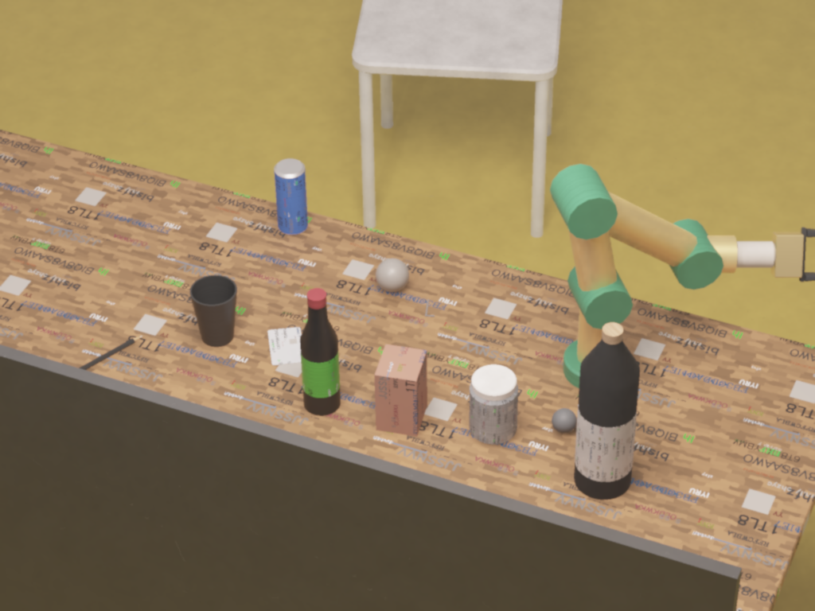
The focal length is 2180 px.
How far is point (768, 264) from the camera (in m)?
3.509
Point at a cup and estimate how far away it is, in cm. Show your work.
Location: (215, 309)
Edges: (213, 274), (213, 346)
Size in the image = 346 − 274 = 72 px
Physical size ≈ 11.8 cm
Depth = focal length × physical size / size in the image = 2180 × 11.8 / 72 = 357.3 cm
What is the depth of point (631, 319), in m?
3.629
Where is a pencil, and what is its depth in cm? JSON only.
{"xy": [110, 353], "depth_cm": 357.0}
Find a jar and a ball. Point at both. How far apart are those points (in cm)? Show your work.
Jar: at (493, 404), depth ≈ 334.8 cm
Ball: at (392, 274), depth ≈ 364.9 cm
Offset in the image plane ≈ 25.8 cm
Depth offset = 364.9 − 334.8 = 30.1 cm
Total distance = √(offset in the image plane² + depth offset²) = √(25.8² + 30.1²) = 39.6 cm
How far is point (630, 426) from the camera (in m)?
3.236
